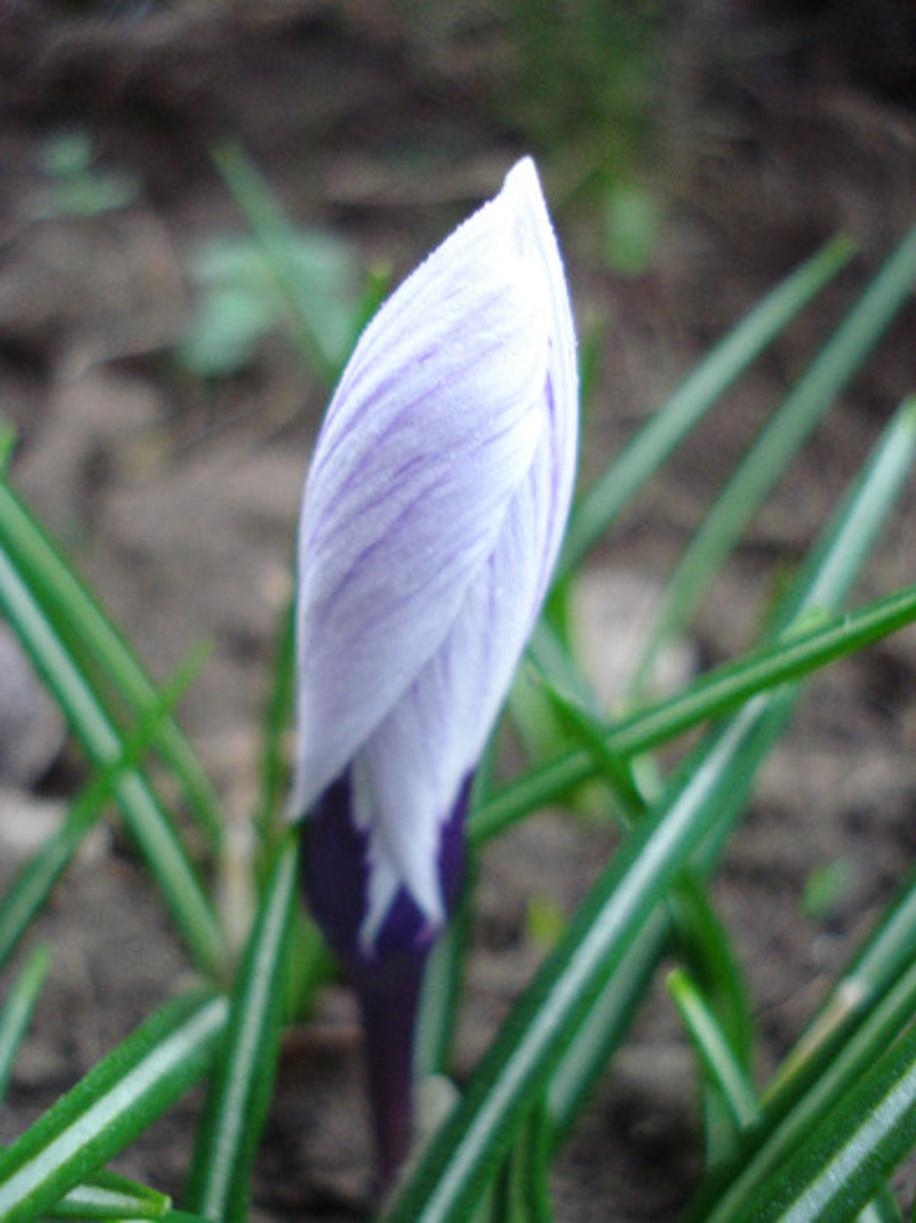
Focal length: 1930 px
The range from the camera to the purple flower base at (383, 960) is 14.4 centimeters.
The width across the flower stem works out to 0.3 centimeters.
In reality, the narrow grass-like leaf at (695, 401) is 0.4 centimeters wide.
